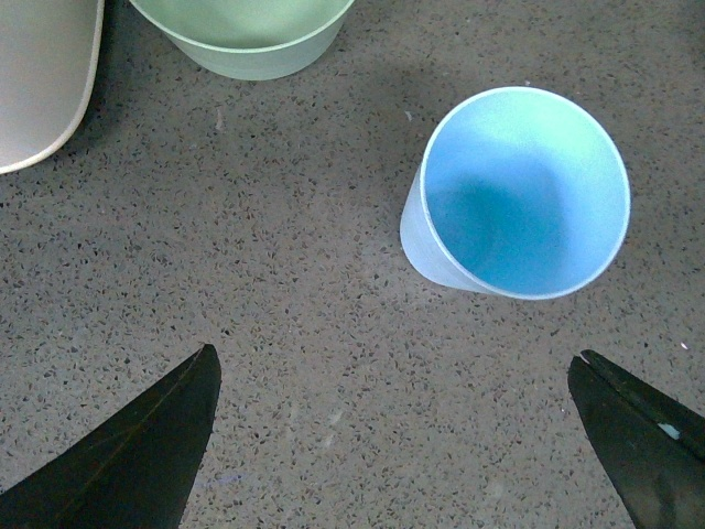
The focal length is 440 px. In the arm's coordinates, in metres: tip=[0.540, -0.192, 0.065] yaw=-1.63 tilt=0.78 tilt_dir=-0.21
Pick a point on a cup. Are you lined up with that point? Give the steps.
Cup: at (500, 230)
Spot straight below the gripper: (326, 370)
Offset right in the image: about 0.087 m
Offset up in the image: about 0.073 m
Image right, in the arm's axes = (cos(yaw), sin(yaw)) = (cos(-1.63), sin(-1.63)) = (-0.059, -0.998)
Image up, in the arm's axes = (-sin(yaw), cos(yaw)) = (0.998, -0.059)
Move = offset right * image right + offset up * image up = 0.087 * (-0.059, -0.998) + 0.073 * (0.998, -0.059) = (0.068, -0.091) m
Target = tip + move = (0.540, -0.192) + (0.068, -0.091) = (0.608, -0.283) m
Length of the move = sqrt(0.068^2 + (-0.091)^2) = 0.114 m
Lined up (within 0.02 m)? 0.114 >= 0.02, so no
